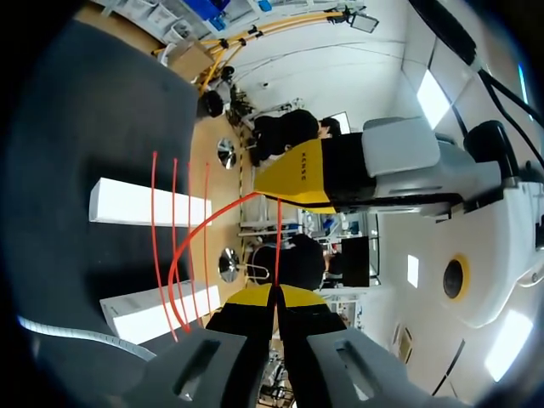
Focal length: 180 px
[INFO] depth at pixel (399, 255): 3.51m.
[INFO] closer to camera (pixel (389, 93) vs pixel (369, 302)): Pixel (389, 93).
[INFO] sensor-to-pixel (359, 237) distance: 1.93m.
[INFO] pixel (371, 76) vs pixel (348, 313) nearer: Pixel (371, 76).
